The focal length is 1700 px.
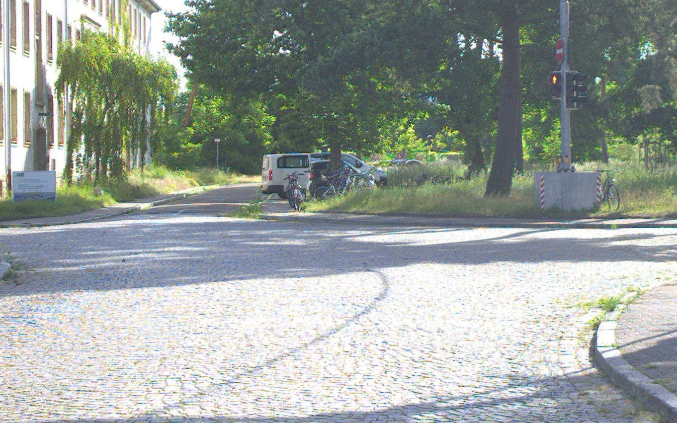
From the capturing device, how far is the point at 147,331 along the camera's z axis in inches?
606

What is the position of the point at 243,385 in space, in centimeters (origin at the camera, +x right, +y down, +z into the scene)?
(-64, 117, 1155)

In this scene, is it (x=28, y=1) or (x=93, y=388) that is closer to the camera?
(x=93, y=388)

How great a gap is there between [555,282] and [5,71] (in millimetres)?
40092

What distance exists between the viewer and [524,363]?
43.0 feet

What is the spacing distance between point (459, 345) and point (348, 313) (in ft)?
8.45

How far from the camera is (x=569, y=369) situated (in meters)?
12.9

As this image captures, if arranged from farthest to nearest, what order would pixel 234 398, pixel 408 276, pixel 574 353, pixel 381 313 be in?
pixel 408 276 > pixel 381 313 > pixel 574 353 > pixel 234 398

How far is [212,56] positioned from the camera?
199 feet

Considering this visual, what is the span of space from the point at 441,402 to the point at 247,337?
434cm

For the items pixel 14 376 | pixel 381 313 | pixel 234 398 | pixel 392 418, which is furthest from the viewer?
pixel 381 313

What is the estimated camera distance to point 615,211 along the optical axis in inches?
1584

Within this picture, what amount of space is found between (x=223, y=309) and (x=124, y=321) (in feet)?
4.39

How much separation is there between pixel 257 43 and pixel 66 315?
46.7 meters

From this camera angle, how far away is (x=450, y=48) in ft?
145

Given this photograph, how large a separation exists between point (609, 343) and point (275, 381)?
3.96 meters

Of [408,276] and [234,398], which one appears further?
[408,276]

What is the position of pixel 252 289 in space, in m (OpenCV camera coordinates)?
(-1.00, 0.90, 19.85)

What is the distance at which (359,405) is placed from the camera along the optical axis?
1070 cm

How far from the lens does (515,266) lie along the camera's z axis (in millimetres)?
23971

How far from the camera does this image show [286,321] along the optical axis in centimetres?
1600

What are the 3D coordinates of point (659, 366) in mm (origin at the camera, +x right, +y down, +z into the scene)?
(2257, 1082, 11971)

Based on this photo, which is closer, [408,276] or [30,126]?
[408,276]
